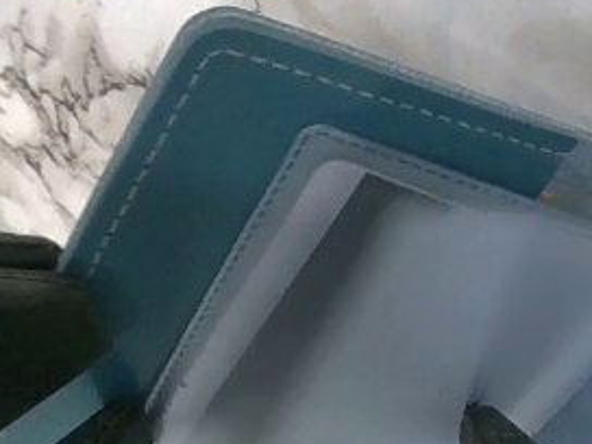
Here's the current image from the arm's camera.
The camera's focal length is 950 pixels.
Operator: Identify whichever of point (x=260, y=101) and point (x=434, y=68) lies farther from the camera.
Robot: point (x=434, y=68)
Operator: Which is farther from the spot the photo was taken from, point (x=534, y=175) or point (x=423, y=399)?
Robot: point (x=423, y=399)
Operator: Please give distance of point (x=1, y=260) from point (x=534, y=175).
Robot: 6.9 cm
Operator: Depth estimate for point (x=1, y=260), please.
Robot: 11.9 cm
